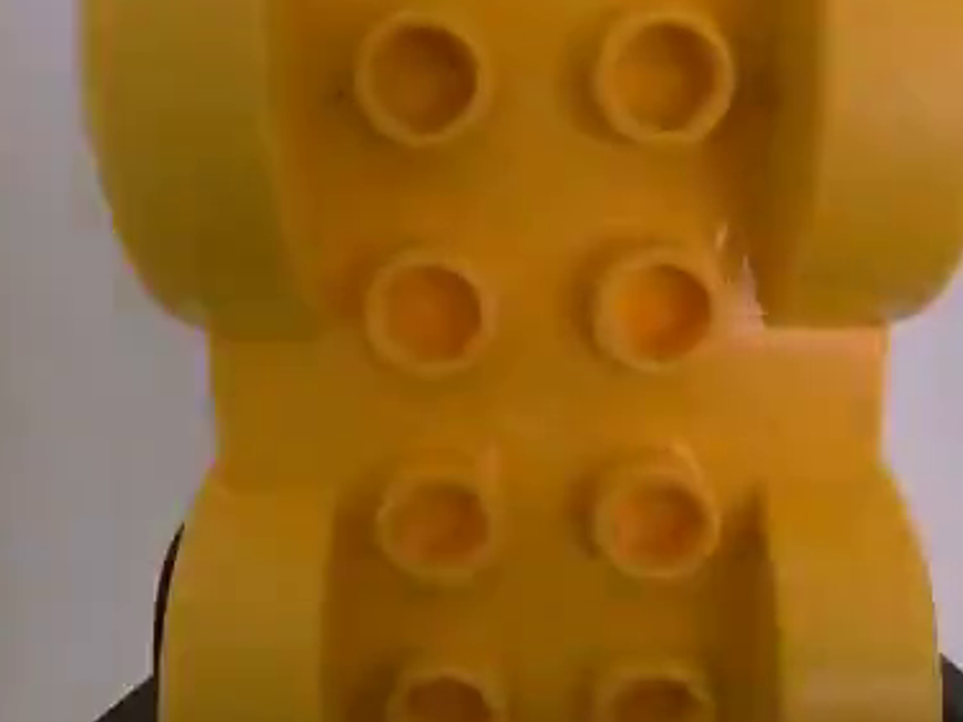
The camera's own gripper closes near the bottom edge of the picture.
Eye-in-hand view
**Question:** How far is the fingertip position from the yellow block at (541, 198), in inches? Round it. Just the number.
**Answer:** 2

